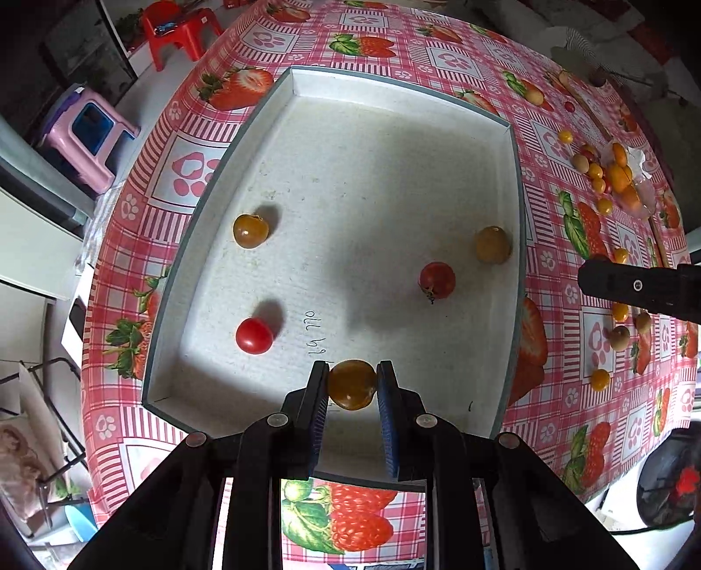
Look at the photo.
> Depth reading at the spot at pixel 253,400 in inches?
approximately 6 in
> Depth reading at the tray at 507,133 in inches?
approximately 7 in
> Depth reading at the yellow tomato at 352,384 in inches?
approximately 4 in
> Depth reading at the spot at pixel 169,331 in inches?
approximately 6 in
